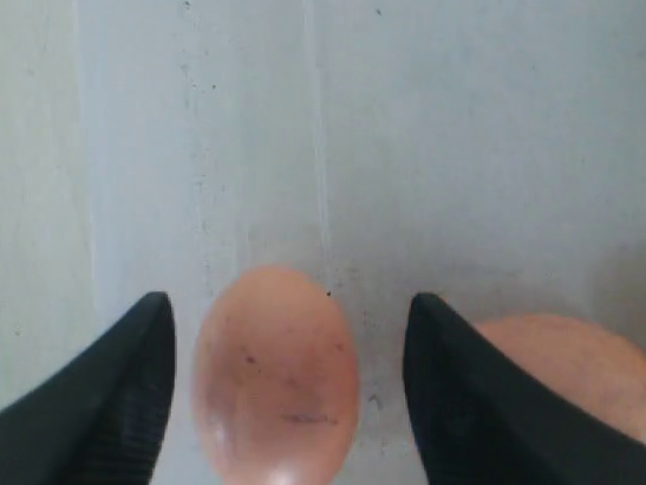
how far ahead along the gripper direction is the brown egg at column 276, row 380 0.006 m
